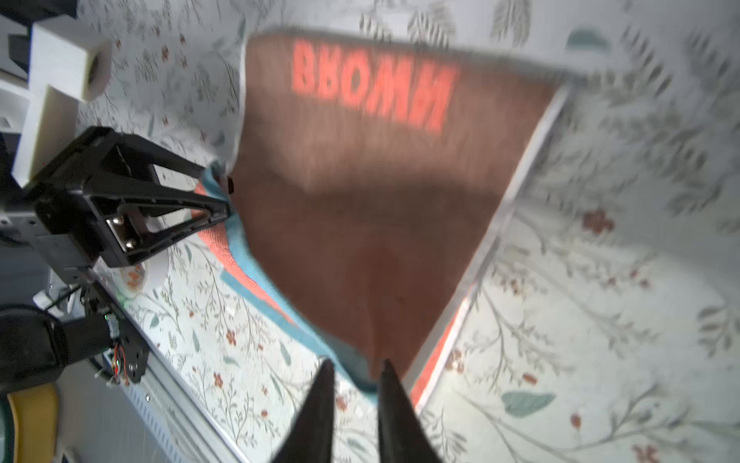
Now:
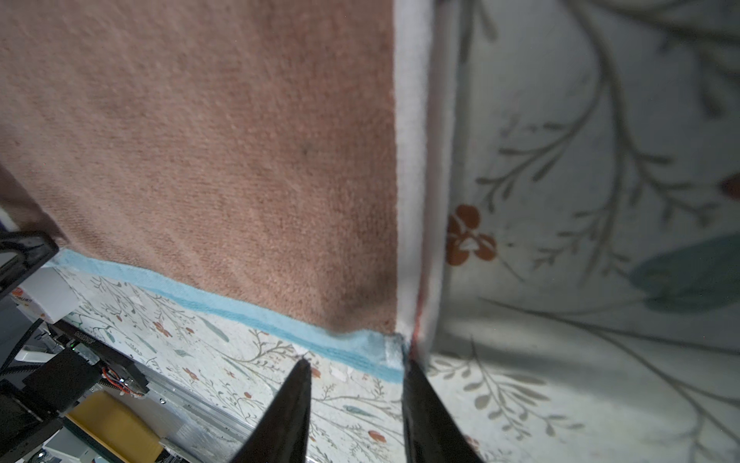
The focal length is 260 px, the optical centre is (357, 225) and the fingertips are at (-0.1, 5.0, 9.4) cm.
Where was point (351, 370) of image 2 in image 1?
[370, 410]
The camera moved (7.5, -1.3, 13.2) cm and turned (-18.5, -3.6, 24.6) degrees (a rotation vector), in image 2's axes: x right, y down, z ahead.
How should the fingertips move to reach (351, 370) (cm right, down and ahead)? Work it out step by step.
Same point in image 1: (370, 410)
Lens distortion: small
Corrected for the turn = (370, 410) rotated by (18.5, 3.6, -24.6) degrees = (433, 286)
Shift in y = 286 - 370 = -84 px
Pixels from centre = 286 - 225 = 61 px
Depth = (focal length * move down - pixels from centre * move ahead) / shift = (260 * (-1.3) - 61 * 13.2) / (-84) = (-338 - 805.2) / (-84) = -1143.2 / (-84) = 13.6 cm
Right of the camera: about -0.3 cm
Down from the camera: about 7.1 cm
From the fingertips = (right, down, depth) - fingertips = (-0.3, 7.1, 13.6) - (-0.1, 5.0, 9.4) = (-0.2, 2.1, 4.2) cm
If I closed now, would that point be between the fingertips? no
